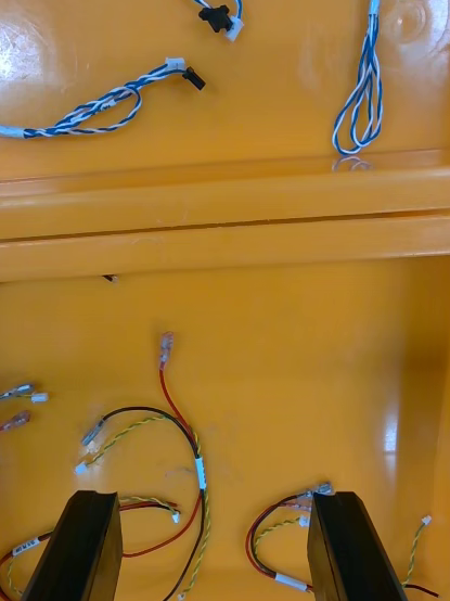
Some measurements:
farther-by pixel 278,518 vs pixel 60,293: 5.0cm
pixel 426,480 / pixel 260,72 distance: 26.0cm
pixel 112,355 depth estimate: 24.5cm
